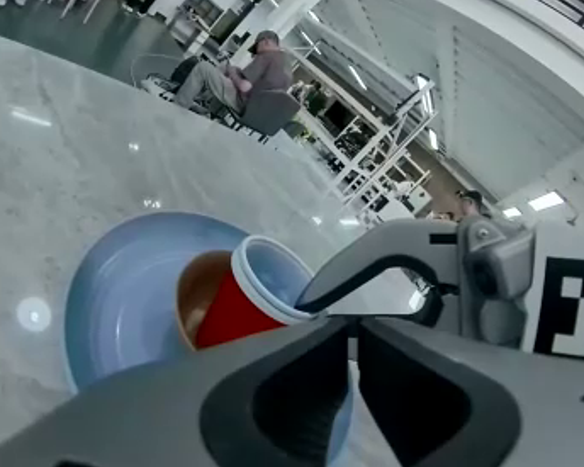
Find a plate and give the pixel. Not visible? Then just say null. [126, 306]
